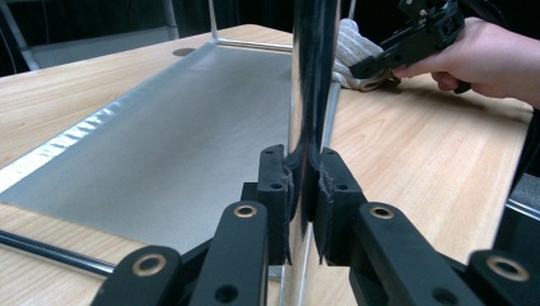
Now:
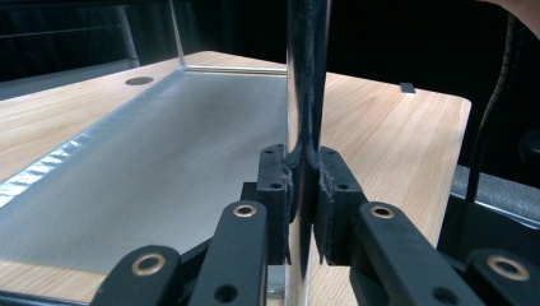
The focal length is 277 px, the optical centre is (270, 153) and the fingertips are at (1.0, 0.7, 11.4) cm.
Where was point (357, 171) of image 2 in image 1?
[406, 164]
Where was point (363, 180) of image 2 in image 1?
[413, 174]
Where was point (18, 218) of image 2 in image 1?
[55, 178]
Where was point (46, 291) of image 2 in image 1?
[75, 248]
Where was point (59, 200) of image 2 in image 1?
[92, 165]
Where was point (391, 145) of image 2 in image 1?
[444, 140]
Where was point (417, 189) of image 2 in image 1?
[470, 189]
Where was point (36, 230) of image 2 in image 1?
[69, 190]
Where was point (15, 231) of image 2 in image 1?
[52, 189]
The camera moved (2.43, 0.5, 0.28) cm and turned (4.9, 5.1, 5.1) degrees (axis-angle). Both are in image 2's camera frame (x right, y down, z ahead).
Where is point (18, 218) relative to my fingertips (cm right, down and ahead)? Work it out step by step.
Same point in image 1: (55, 178)
Lens distortion: small
Without the rotation = (55, 178) rotated by (-4.9, -5.1, -5.1) degrees = (13, 227)
Shift in y = 227 - 218 = 9 px, too small to triangulate
Depth ≈ 21.9 cm
Right of the camera ≈ -20.1 cm
Down from the camera ≈ 5.2 cm
Offset = (right, down, depth) - fingertips = (-20.1, 5.2, 21.9) - (1.0, 0.7, 11.4) = (-21.1, 4.5, 10.5) cm
Between the fingers? no
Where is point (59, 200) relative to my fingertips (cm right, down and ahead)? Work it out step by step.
Same point in image 1: (92, 165)
Lens distortion: small
Without the rotation = (92, 165) rotated by (-4.9, -5.1, -5.1) degrees = (56, 209)
Shift in y = 209 - 200 = 9 px, too small to triangulate
Depth ≈ 23.6 cm
Right of the camera ≈ -18.2 cm
Down from the camera ≈ 4.1 cm
Offset = (right, down, depth) - fingertips = (-18.2, 4.1, 23.6) - (1.0, 0.7, 11.4) = (-19.2, 3.4, 12.2) cm
Between the fingers? no
